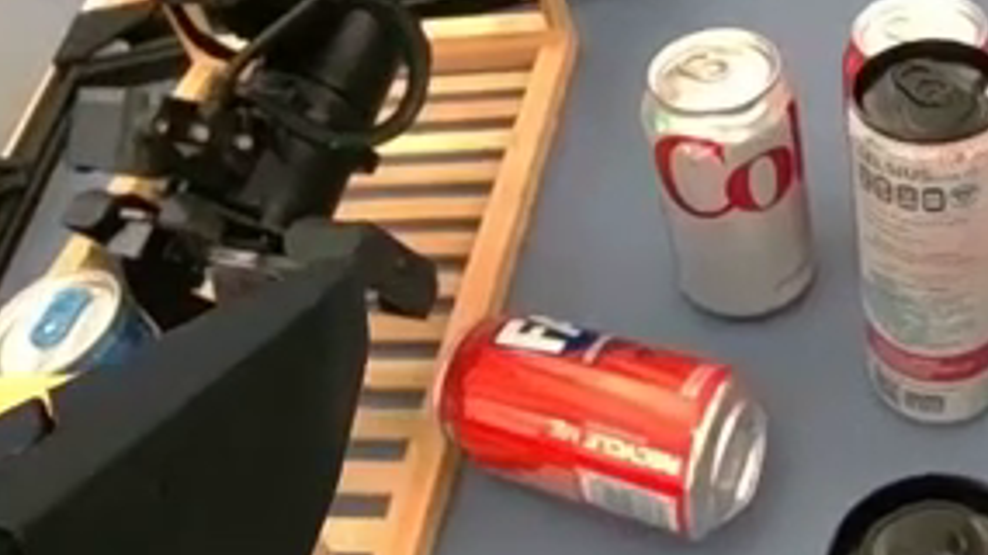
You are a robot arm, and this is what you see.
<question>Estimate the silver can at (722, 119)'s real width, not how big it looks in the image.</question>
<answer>2.3 inches</answer>
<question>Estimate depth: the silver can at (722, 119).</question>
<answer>17.2 inches</answer>
